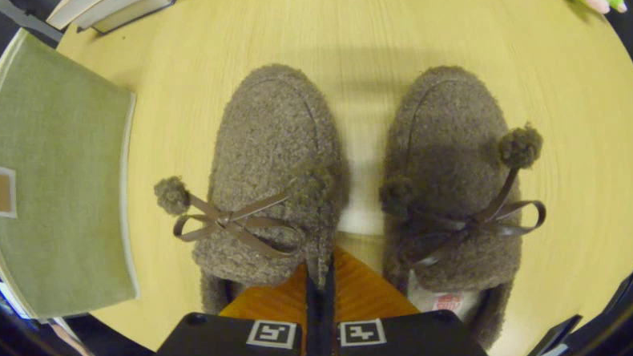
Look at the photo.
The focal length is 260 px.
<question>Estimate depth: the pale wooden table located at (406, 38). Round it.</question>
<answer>8 inches.</answer>
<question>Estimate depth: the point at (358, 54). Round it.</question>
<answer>8 inches.</answer>
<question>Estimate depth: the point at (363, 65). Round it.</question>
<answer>8 inches.</answer>
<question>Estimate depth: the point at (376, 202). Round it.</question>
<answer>8 inches.</answer>
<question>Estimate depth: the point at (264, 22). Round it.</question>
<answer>9 inches.</answer>
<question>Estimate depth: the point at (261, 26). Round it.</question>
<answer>9 inches.</answer>
